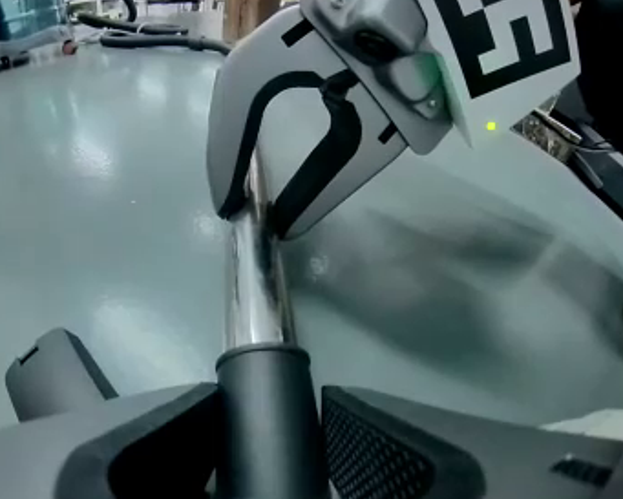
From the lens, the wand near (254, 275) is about 12 cm away.
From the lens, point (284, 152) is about 32 cm away.
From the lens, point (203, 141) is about 30 cm away.
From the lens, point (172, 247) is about 19 cm away.
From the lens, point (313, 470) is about 8 cm away.
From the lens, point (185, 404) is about 7 cm away.
